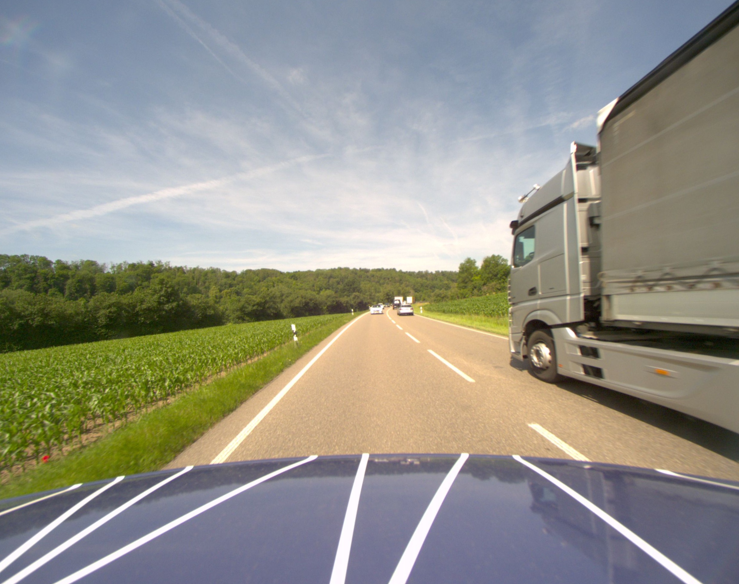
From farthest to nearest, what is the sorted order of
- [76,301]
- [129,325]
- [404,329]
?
[129,325] > [76,301] > [404,329]

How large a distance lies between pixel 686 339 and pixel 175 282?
250 feet

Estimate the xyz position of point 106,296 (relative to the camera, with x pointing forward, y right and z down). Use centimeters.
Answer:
(5329, -4823, 90)

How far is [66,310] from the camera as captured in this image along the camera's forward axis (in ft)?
158

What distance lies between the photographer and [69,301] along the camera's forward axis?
50.2 meters

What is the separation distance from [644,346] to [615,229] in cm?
146

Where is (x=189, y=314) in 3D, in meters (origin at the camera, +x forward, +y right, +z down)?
(65.86, -40.99, 5.12)

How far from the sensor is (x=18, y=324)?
42.9 metres

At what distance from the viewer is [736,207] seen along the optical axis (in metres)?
3.20

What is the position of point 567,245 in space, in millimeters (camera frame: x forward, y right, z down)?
(4780, 3159, -733)

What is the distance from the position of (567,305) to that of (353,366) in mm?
5196

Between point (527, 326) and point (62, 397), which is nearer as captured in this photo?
point (62, 397)

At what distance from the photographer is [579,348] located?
440cm

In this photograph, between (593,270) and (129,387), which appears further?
(129,387)

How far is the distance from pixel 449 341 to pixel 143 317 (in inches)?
2634

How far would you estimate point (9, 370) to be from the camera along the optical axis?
1759 centimetres

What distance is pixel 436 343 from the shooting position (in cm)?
1187

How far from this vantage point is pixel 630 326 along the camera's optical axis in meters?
3.54

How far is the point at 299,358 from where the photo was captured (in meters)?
9.03

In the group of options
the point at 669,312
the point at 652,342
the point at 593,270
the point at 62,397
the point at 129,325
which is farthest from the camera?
the point at 129,325

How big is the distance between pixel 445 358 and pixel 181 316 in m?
73.0

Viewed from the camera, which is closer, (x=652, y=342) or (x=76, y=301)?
(x=652, y=342)

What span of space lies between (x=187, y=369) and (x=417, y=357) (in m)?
7.98
